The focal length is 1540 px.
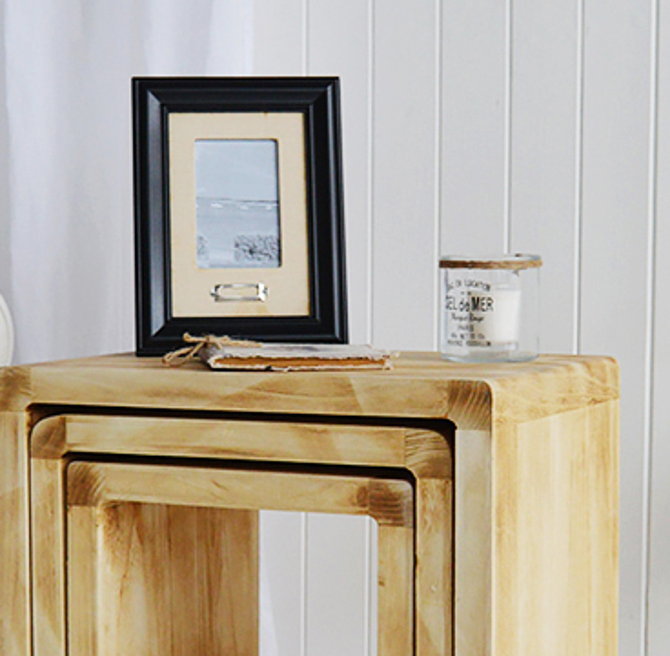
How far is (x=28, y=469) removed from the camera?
54.2 inches

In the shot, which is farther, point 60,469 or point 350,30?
point 350,30

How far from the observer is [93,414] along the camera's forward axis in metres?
1.36

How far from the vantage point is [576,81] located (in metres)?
1.73

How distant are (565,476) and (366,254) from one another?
0.55m

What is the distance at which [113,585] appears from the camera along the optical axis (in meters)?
1.39

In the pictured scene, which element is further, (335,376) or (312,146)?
(312,146)

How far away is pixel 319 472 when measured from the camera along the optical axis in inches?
50.4

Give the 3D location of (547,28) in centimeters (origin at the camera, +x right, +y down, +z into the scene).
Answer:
(24, -33, 174)

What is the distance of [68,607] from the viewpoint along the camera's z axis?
1375mm

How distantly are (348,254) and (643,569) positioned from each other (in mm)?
501

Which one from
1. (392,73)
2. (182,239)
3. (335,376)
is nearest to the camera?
(335,376)

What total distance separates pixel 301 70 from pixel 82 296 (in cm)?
38

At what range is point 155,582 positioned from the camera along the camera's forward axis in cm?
146

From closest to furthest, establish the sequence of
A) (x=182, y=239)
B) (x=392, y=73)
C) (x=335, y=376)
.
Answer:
1. (x=335, y=376)
2. (x=182, y=239)
3. (x=392, y=73)

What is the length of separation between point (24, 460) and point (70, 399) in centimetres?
8

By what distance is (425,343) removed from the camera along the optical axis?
70.8 inches

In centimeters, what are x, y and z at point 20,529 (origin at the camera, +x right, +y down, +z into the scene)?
(-29, 18, 138)

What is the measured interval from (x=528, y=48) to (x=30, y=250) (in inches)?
24.6

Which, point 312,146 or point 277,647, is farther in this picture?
point 277,647

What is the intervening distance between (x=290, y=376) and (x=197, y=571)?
14.0 inches

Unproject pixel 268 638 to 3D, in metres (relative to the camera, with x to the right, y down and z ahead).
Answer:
(-0.08, 0.37, 1.80)

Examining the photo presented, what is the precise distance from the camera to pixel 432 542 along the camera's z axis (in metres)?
1.24
